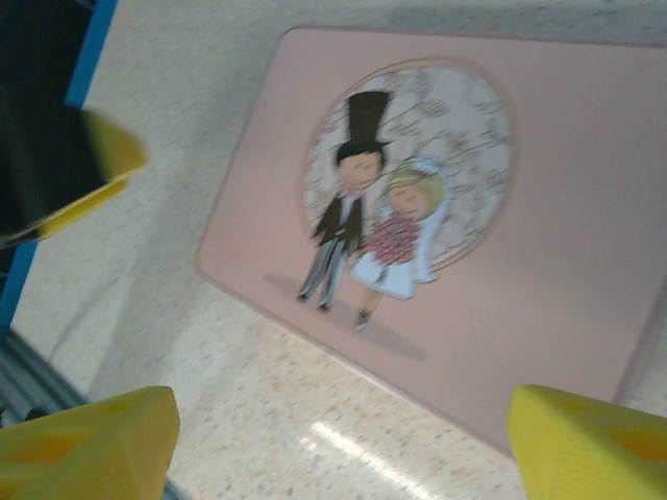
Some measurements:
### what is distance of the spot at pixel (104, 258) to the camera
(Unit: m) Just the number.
0.478

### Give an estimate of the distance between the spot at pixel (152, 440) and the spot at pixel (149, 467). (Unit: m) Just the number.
0.005

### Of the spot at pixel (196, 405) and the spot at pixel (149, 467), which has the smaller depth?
spot at pixel (149, 467)

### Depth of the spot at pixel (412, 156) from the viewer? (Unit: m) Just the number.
0.205

